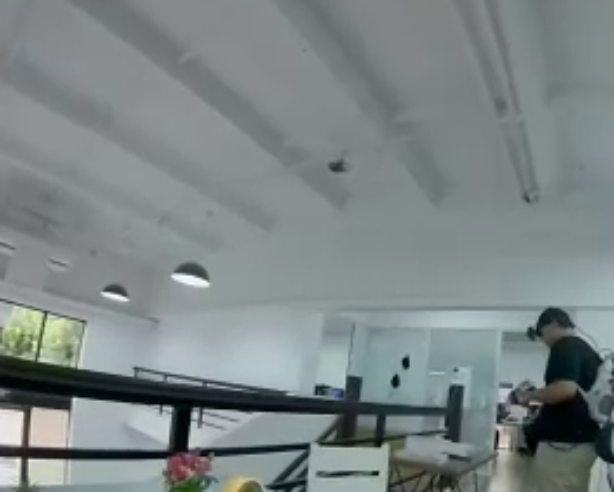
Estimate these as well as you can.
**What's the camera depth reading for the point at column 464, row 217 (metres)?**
4.17

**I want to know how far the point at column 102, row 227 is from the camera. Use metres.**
5.98

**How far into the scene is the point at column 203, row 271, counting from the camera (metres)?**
4.97

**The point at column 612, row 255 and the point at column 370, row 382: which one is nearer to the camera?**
point at column 612, row 255

